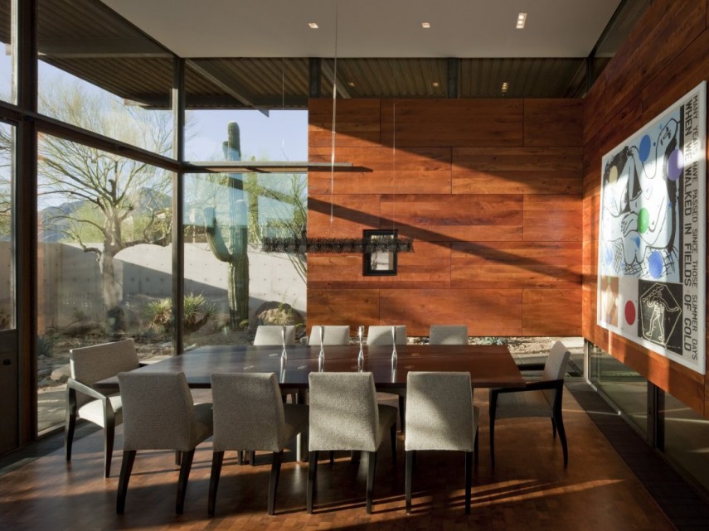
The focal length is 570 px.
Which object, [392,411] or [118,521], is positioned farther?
[392,411]

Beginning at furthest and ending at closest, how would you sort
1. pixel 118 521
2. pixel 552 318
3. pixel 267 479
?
pixel 552 318 → pixel 267 479 → pixel 118 521

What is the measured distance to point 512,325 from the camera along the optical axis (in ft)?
25.1

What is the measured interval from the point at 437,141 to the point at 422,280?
1882 mm

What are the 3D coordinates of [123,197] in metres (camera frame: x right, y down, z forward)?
(-2.79, -0.82, 6.97)

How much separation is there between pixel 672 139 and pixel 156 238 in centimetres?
616

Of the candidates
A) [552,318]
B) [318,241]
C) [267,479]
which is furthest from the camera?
[552,318]

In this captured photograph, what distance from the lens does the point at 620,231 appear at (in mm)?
5504

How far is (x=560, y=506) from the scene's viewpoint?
3.89 m

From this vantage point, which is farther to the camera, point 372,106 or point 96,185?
point 372,106

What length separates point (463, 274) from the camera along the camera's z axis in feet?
25.1

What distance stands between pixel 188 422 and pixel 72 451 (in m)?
2.03

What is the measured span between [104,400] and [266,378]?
1542 millimetres

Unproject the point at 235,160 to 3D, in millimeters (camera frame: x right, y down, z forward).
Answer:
(-1705, -1505, 8222)

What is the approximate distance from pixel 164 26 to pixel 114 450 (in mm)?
5002

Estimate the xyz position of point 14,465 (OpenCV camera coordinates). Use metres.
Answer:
(-2.82, 1.67, 4.81)

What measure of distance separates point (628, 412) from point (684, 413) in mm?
1745

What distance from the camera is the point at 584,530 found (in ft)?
11.5

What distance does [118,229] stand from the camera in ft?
22.6

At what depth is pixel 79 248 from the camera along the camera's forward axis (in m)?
6.20

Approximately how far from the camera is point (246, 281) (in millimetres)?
8298

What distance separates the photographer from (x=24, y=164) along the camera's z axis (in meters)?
5.25
